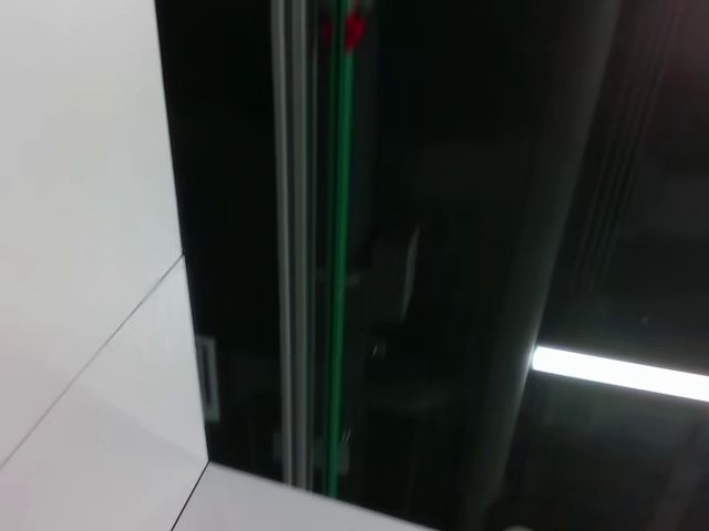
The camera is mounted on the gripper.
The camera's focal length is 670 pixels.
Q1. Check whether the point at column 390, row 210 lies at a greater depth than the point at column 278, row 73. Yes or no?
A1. yes

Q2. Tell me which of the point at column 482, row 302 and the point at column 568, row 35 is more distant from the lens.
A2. the point at column 482, row 302

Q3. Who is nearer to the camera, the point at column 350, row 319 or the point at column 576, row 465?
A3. the point at column 350, row 319

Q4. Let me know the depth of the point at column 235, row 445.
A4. 367cm

